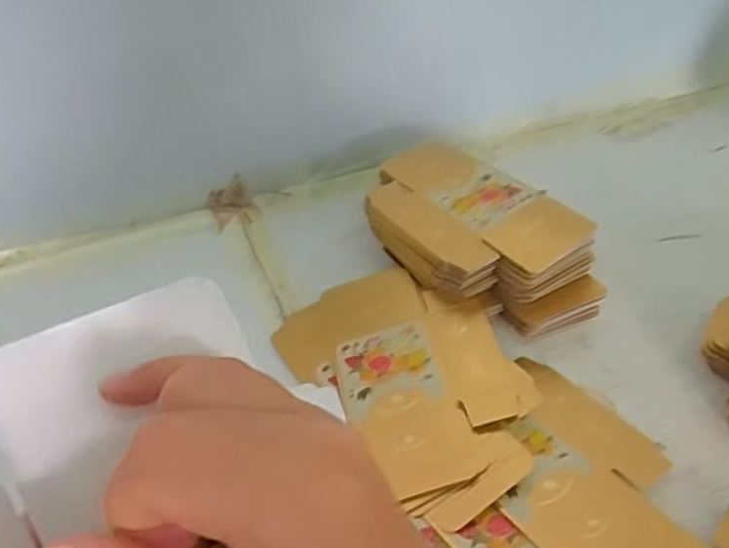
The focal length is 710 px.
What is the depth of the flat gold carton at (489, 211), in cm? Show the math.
Opposite edges: (396, 155), (571, 254)
Actual span: about 15.6 cm
Span in the image = sqrt((571 - 396)^2 + (254 - 155)^2) = 201 px
Distance from the camera = focal length * actual span / span in the image = 710 * 15.6 / 201 = 55.1 cm
